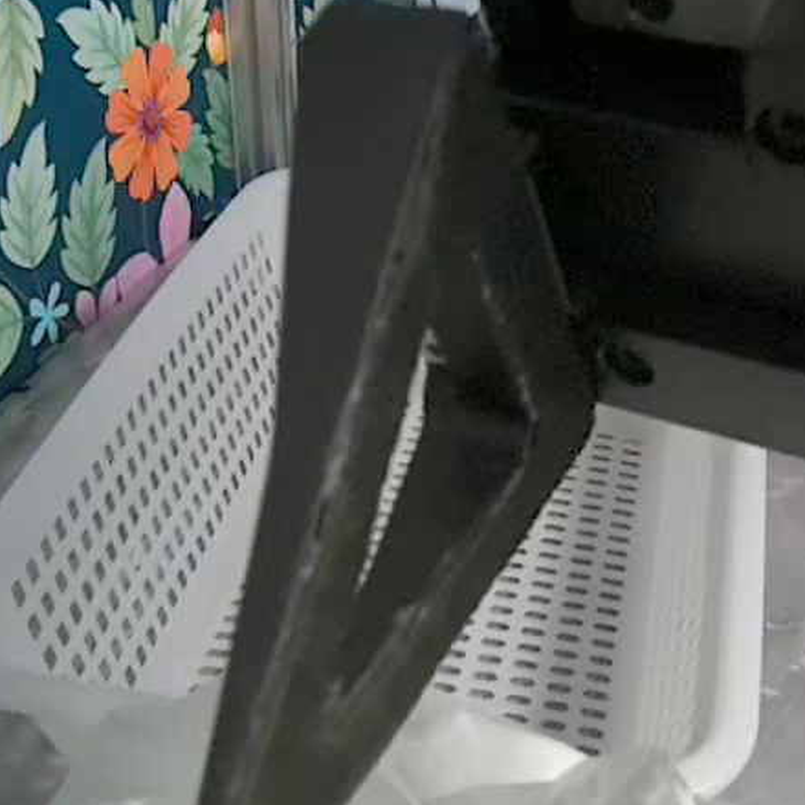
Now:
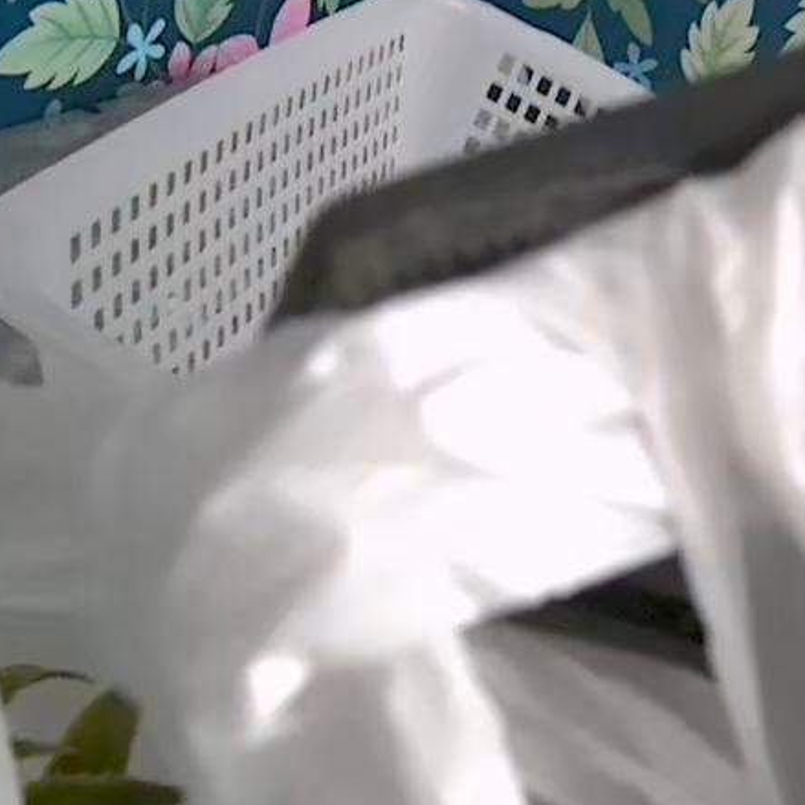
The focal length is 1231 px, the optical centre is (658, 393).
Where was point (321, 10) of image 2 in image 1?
[198, 206]
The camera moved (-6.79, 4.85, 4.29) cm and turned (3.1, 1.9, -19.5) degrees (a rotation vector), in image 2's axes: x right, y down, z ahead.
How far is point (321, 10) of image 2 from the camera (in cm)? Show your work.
Match in image 1: (198, 206)
Lens distortion: small, but non-square pixels can throw off triangulation
Depth by eye ≈ 76.8 cm
